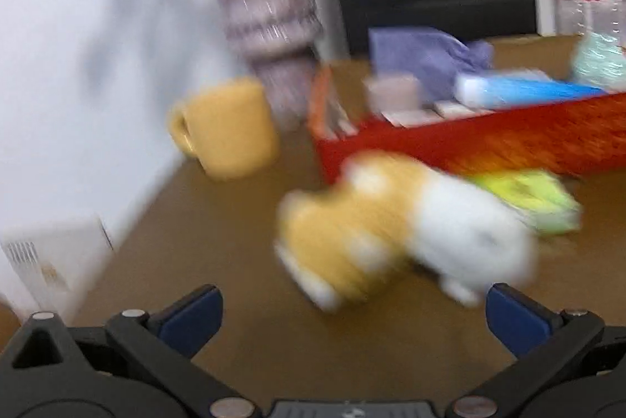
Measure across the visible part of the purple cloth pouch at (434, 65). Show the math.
Physical size ≈ 13.3 cm
Endpoints: (372, 63), (491, 67)
Apparent size = √((491 − 372)² + (67 − 63)²) = 119 px
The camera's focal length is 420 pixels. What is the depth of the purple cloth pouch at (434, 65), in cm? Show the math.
Distance = focal length × physical size ÷ apparent size = 420 × 13.3 ÷ 119 = 46.9 cm
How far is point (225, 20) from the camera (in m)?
0.490
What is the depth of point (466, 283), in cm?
21.2
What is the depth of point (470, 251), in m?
0.205
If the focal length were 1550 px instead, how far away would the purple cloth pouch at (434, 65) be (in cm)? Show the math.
Distance = focal length × physical size ÷ apparent size = 1550 × 13.3 ÷ 119 = 173.2 cm
